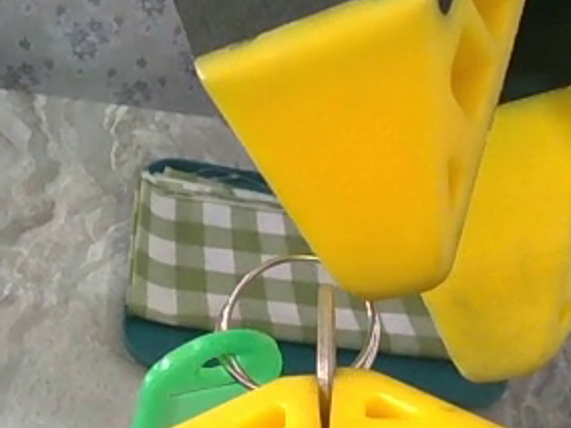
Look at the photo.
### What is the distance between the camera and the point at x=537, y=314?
Maybe 13.7 cm.

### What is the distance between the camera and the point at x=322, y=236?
Maybe 10.4 cm.

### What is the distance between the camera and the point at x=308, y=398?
Maybe 8.6 cm.

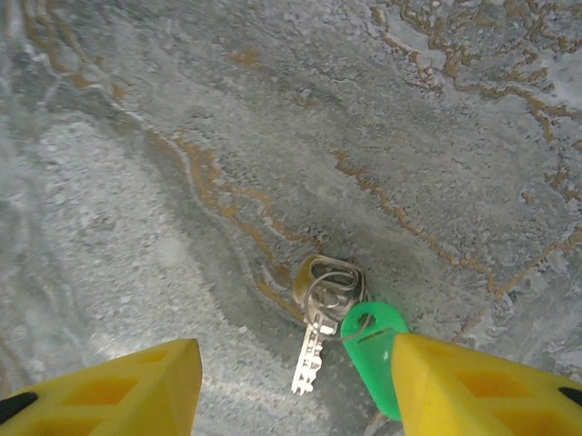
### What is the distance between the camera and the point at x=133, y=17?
Maybe 12.4 cm.

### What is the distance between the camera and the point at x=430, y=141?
Maybe 11.8 cm.

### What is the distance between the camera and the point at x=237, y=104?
Maybe 12.3 cm.

